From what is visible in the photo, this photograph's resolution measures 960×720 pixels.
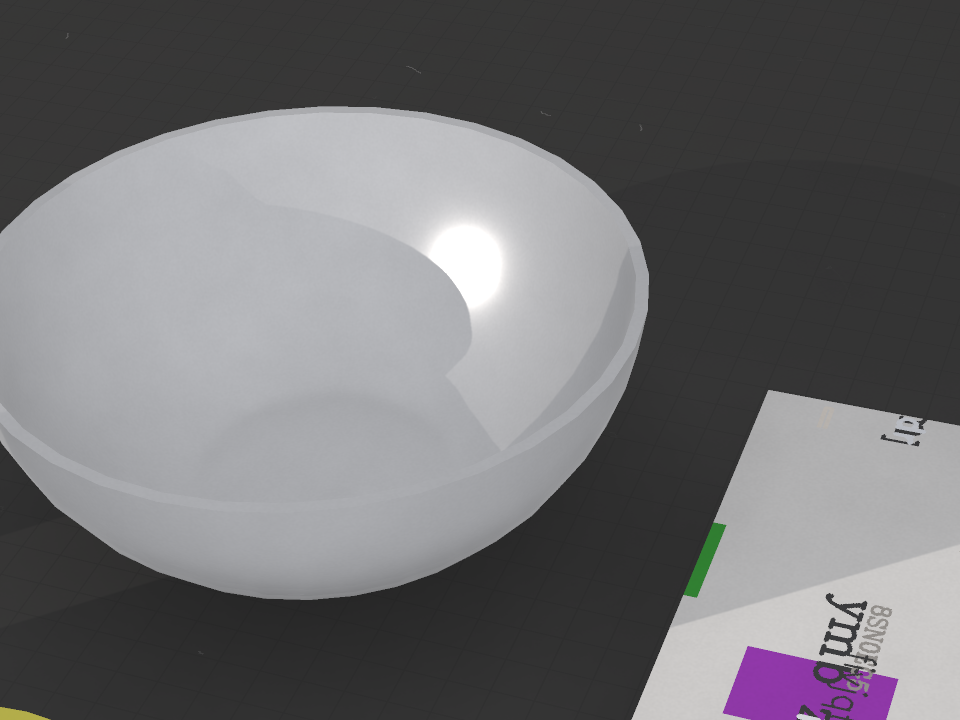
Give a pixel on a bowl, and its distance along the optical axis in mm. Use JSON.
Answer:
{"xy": [314, 344], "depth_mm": 607}

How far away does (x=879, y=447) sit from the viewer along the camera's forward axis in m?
0.536

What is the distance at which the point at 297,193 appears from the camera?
0.608 meters

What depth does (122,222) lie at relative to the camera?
0.591 m

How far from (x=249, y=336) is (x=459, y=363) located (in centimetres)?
5.5

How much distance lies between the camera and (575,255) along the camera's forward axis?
0.576 m

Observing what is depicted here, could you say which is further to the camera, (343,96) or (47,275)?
(343,96)

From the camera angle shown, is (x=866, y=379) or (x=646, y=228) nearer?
(x=866, y=379)

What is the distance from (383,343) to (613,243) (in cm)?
7.7

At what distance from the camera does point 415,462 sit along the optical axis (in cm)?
57.6

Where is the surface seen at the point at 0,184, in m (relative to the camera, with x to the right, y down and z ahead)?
(-0.140, -0.051, 0.689)

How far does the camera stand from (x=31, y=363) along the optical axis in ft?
1.843

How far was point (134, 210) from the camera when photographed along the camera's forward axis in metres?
0.593

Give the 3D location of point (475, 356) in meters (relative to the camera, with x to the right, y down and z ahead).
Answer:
(-0.001, -0.001, 0.595)

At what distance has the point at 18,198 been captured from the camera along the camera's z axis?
683 millimetres

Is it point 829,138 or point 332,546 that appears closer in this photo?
point 332,546

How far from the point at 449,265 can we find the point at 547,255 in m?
0.031

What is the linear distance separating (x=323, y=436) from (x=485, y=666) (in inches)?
3.44
